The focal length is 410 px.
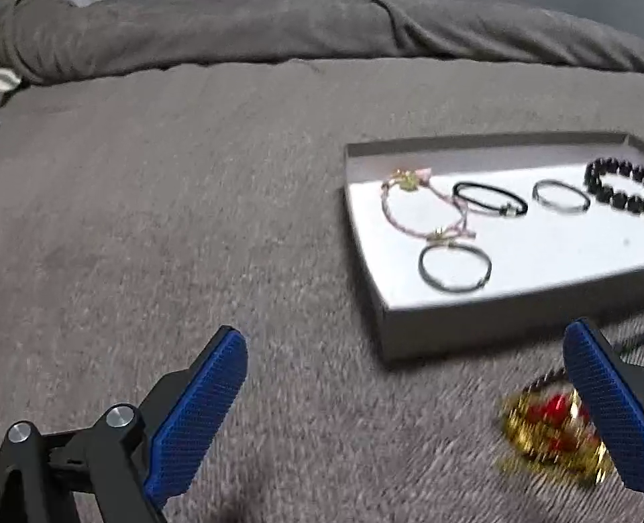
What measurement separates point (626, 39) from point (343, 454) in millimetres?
994

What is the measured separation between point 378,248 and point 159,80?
0.615 m

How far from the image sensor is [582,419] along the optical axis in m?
0.134

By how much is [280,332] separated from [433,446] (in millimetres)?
100

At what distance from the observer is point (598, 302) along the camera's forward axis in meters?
0.180

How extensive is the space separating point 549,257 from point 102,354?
0.282 metres

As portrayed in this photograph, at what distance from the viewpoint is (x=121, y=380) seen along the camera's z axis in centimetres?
19.6

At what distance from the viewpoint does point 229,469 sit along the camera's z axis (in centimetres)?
15.5

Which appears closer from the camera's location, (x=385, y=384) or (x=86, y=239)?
(x=385, y=384)

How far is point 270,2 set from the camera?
2.529 ft

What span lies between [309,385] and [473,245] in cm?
14.4

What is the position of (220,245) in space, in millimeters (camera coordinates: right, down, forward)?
(-73, -10, 289)

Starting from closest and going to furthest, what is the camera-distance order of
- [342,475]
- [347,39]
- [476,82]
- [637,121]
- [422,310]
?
[342,475] → [422,310] → [637,121] → [476,82] → [347,39]

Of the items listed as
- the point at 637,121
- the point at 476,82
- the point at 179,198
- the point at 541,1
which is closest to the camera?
the point at 179,198

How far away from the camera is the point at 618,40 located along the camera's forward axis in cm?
63.6

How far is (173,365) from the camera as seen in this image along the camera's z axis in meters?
0.204

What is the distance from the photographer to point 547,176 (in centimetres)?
32.2

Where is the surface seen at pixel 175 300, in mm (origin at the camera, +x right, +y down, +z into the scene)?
(-92, 25, 247)

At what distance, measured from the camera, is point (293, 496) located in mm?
143

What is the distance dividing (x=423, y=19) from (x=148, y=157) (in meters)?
0.575

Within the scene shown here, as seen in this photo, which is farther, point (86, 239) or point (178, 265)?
point (86, 239)

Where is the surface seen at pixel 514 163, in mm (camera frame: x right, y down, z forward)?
(170, -87, 332)

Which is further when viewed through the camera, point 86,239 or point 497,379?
point 86,239
